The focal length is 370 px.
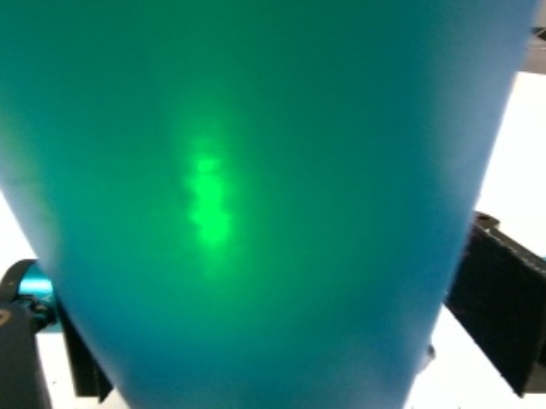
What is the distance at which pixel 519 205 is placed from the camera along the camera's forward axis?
0.189m

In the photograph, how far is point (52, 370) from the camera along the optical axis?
140 mm

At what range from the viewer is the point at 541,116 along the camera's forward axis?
24.4 centimetres

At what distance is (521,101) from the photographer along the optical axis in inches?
10.22

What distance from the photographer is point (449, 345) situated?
0.459ft

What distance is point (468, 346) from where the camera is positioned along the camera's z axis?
0.139 metres

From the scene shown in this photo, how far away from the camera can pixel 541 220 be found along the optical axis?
180 mm
